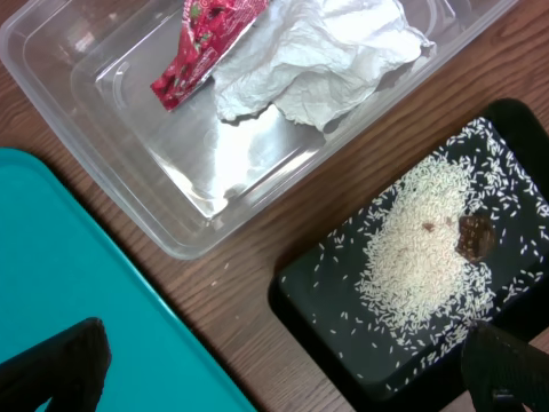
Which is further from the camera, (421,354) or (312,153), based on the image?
(421,354)

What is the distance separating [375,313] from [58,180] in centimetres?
31.5

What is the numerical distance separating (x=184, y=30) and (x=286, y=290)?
0.775ft

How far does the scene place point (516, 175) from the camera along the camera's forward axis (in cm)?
34.0

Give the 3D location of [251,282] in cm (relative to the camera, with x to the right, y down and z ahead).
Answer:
(-2.2, 7.1, 34.7)

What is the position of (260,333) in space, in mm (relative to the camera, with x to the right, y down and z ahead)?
(-13, 121, 352)

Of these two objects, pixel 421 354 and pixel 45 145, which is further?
pixel 421 354

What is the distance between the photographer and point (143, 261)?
0.34 m

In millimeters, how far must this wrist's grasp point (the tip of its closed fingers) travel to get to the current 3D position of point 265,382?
295

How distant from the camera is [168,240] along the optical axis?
0.24m

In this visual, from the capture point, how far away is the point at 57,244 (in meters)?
0.34

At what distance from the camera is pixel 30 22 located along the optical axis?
0.23m

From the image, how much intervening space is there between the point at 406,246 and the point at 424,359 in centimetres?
11.4

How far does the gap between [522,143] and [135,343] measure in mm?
399

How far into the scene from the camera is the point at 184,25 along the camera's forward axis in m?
0.29

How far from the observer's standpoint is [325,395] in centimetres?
35.9

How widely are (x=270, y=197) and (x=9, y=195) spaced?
0.24m

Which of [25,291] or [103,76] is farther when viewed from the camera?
[25,291]

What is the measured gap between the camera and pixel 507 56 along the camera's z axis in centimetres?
33.4

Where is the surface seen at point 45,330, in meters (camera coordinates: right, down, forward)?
(-0.210, 0.114, 0.344)

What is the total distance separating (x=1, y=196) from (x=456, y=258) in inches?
16.45

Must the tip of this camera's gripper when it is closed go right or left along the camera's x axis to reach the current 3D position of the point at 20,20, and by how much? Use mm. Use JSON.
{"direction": "left", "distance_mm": 154}

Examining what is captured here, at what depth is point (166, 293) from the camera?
0.35 metres

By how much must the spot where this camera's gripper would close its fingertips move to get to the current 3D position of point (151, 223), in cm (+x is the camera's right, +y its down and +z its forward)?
(-8.1, -2.3, 14.6)

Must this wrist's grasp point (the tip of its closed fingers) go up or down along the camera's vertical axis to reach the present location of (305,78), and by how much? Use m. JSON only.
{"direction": "up", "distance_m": 0.139}
